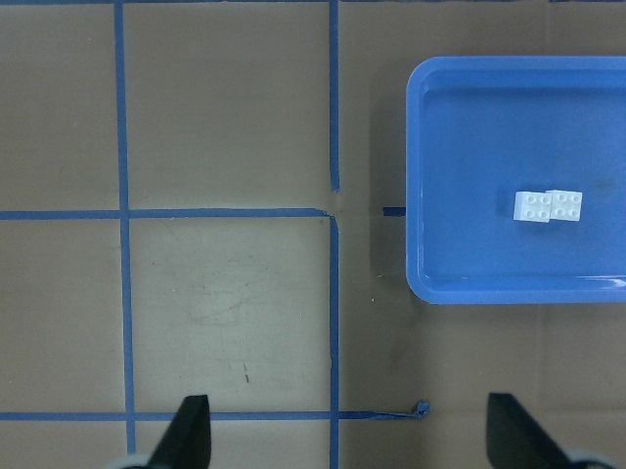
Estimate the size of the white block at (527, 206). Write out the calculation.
Physical span ≈ 3.6 cm
Edge pixels: (515, 205), (549, 208)
Span in pixels = √((549 − 515)² + (208 − 205)²) = 34 px
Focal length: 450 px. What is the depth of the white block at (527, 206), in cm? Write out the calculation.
Distance from the camera = focal length × physical span ÷ span in pixels = 450 × 3.6 ÷ 34 = 47.6 cm
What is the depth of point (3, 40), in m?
0.503
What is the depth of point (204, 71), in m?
0.507
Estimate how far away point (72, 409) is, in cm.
53.0
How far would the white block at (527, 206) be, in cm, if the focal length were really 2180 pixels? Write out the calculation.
Distance from the camera = focal length × physical span ÷ span in pixels = 2180 × 3.6 ÷ 34 = 230.8 cm
